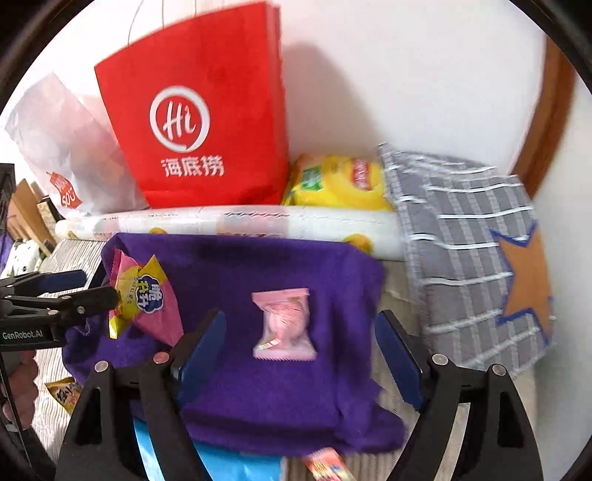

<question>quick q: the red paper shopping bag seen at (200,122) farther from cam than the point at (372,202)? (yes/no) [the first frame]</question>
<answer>no</answer>
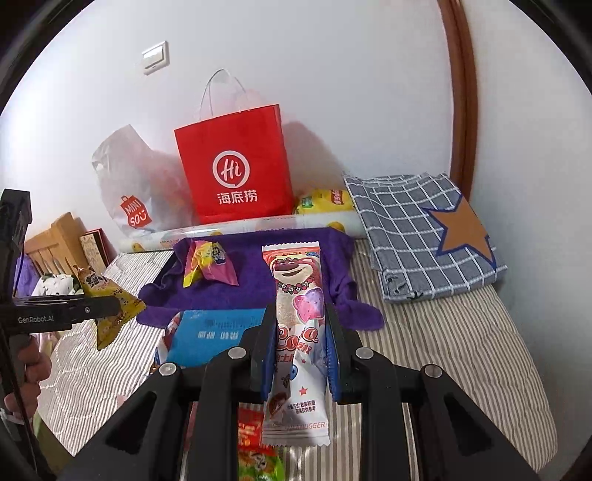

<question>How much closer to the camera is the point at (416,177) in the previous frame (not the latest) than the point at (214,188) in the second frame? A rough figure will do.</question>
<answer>9 in</answer>
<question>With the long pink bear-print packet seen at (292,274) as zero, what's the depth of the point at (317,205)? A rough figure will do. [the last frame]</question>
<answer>15 in</answer>
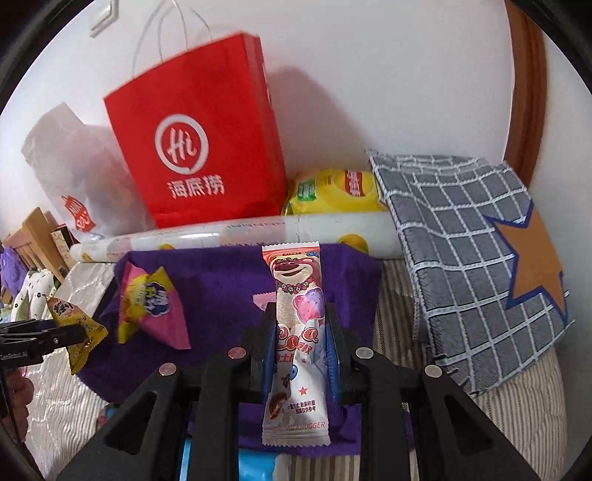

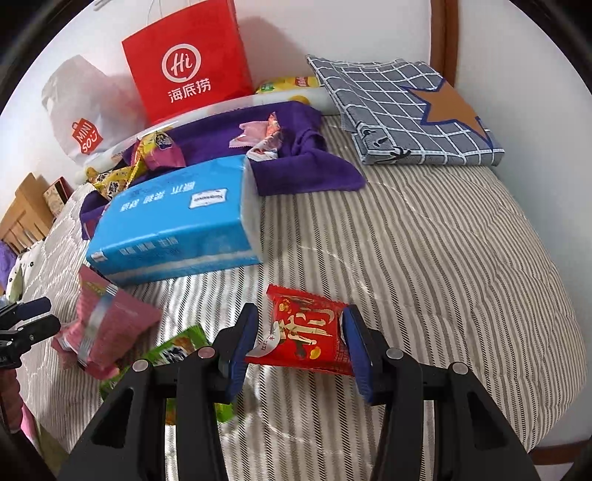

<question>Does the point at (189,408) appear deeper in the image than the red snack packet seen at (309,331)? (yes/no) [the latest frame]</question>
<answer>no</answer>
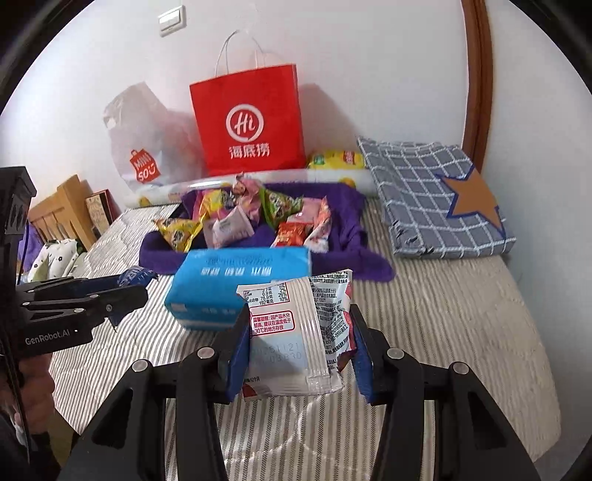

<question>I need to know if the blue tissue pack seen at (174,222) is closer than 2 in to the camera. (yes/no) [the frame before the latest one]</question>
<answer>no</answer>
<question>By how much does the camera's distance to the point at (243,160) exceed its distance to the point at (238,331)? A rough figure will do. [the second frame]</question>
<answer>8 in</answer>
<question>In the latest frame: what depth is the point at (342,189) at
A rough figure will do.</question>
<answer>16 in</answer>
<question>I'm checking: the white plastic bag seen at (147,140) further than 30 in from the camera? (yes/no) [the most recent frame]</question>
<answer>no</answer>
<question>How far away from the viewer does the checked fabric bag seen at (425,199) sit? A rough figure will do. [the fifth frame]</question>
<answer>14 in</answer>
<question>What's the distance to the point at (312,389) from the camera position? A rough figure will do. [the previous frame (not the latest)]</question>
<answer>5 in</answer>
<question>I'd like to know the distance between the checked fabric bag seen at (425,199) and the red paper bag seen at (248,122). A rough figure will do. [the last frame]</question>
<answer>15 in</answer>
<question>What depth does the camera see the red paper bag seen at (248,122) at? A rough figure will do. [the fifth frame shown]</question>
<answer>16 in</answer>
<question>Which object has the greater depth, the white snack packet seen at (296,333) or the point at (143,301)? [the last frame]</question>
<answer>the point at (143,301)</answer>
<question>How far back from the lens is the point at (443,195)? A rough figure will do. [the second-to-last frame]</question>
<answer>8 in</answer>
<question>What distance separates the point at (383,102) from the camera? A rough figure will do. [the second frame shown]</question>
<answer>17 in</answer>
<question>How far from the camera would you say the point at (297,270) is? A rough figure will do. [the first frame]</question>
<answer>10 in</answer>
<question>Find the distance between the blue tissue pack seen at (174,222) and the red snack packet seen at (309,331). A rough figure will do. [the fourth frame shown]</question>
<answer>4 in</answer>
